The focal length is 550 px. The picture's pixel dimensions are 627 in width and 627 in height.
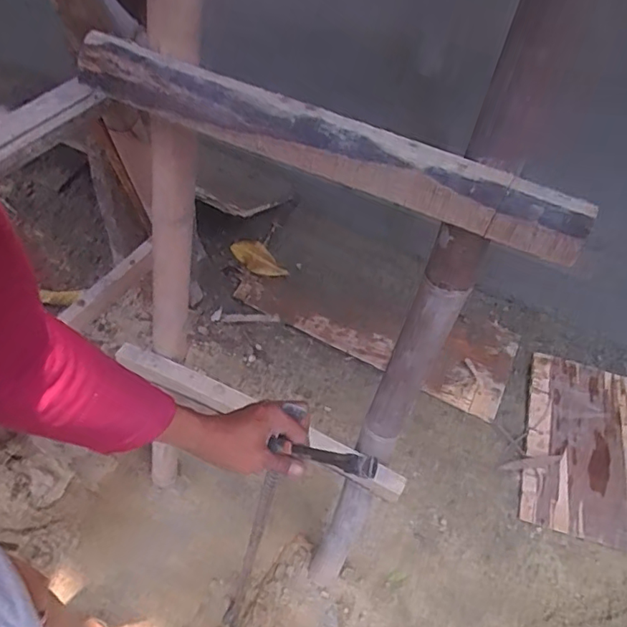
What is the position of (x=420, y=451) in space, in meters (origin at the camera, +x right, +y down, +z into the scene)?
(0.270, 0.349, 1.381)

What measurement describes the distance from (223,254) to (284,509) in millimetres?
744

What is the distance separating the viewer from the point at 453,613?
1.186 metres

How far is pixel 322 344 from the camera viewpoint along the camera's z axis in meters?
1.490

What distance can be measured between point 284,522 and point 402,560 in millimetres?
281

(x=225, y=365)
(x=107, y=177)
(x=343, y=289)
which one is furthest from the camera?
(x=343, y=289)

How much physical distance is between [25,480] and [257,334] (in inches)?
25.39

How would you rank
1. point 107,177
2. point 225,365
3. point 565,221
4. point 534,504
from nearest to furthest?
point 565,221 < point 107,177 < point 534,504 < point 225,365

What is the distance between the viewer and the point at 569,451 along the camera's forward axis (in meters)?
1.363

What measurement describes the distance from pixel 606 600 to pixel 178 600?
0.941m

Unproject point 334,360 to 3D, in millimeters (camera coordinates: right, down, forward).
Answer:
(56, 126, 1477)

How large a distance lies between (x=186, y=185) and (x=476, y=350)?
3.293 feet

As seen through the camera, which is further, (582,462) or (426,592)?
(582,462)

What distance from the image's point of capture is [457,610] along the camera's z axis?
119.0cm

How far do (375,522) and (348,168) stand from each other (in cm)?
97.9

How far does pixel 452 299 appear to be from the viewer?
65.1 centimetres

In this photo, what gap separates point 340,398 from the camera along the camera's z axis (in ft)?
4.665

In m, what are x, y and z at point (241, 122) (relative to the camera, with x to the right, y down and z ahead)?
(-0.078, -0.205, 0.586)

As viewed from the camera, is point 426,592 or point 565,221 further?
point 426,592

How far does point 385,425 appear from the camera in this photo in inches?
31.99

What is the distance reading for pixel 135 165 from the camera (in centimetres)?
102.2

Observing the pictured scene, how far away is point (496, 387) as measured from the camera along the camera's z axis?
1454 millimetres

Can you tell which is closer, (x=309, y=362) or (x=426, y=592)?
(x=426, y=592)
